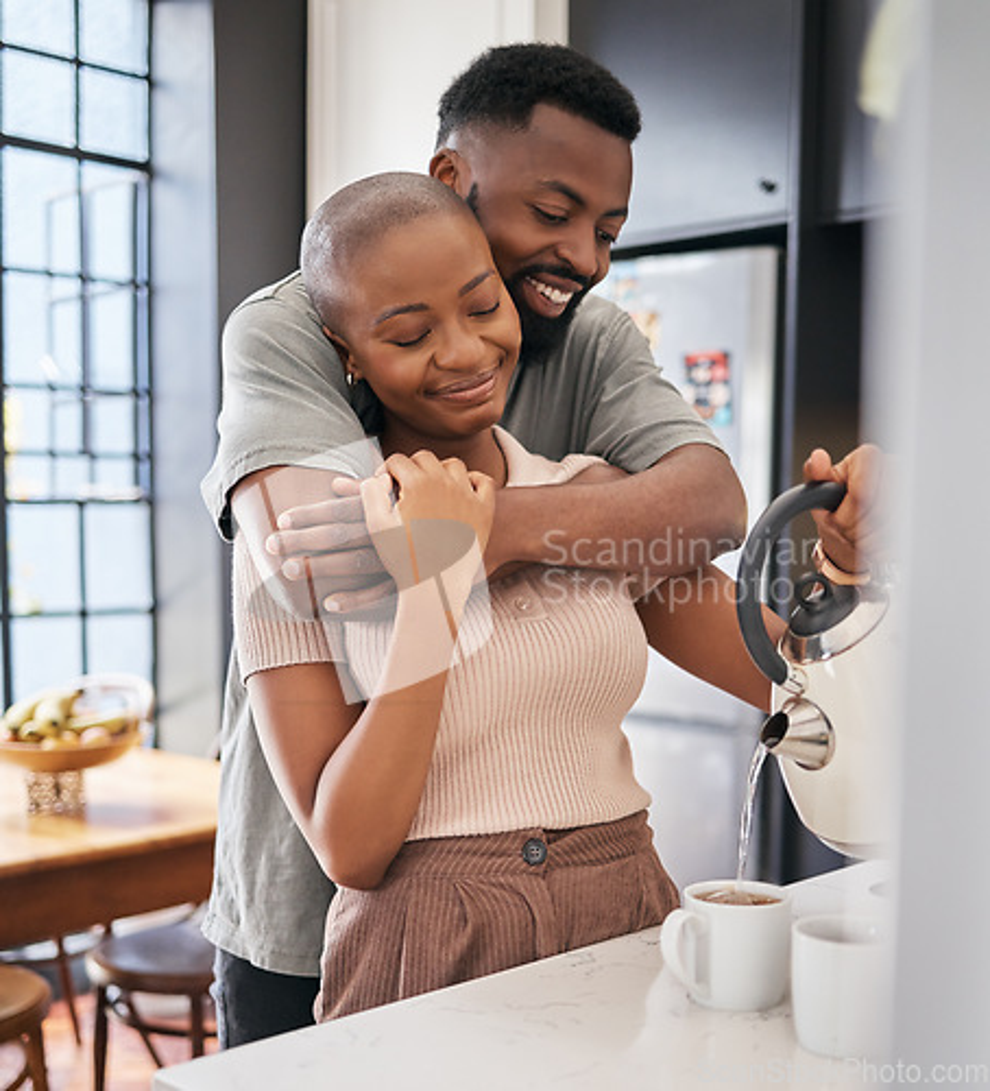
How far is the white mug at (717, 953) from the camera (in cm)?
62.7
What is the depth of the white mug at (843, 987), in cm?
55.2
